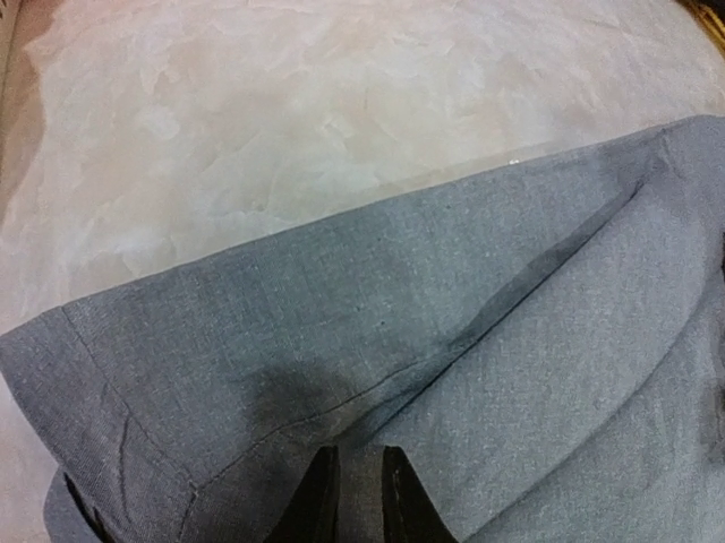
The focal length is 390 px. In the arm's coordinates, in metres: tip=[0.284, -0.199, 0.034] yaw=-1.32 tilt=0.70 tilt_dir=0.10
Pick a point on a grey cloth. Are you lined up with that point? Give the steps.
Grey cloth: pixel (512, 325)
Going straight down, the gripper lands at: (355, 454)
Offset right in the picture ≈ 0.050 m
Offset up in the picture ≈ 0.039 m
Picture right, in the arm's axes = (cos(yaw), sin(yaw)) = (cos(-1.32), sin(-1.32)) = (0.248, -0.969)
Picture up, in the arm's axes = (-sin(yaw), cos(yaw)) = (0.969, 0.248)
Move = offset right * picture right + offset up * picture up = 0.050 * (0.248, -0.969) + 0.039 * (0.969, 0.248) = (0.050, -0.039) m
New position = tip + move = (0.284, -0.199) + (0.050, -0.039) = (0.334, -0.238) m
Distance to move = sqrt(0.050^2 + (-0.039)^2) = 0.063 m
Lined up (within 0.02 m)? 0.063 >= 0.02, so no
